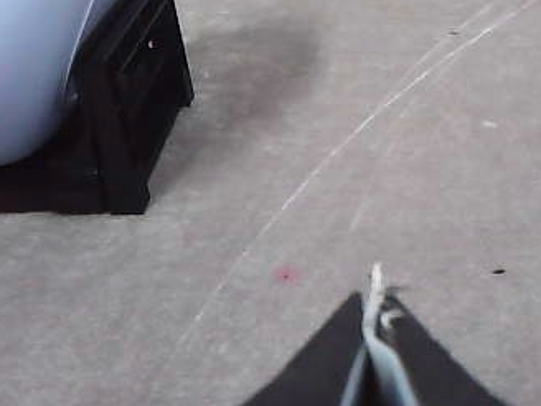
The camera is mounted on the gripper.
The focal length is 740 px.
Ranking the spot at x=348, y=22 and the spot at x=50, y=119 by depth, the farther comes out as the spot at x=348, y=22.
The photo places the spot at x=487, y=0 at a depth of 526 mm.
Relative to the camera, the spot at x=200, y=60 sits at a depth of 497 mm.
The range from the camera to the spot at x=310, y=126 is 414 mm.
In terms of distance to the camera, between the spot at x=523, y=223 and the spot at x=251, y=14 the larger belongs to the spot at x=251, y=14.
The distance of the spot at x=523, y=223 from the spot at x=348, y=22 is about 249 mm.
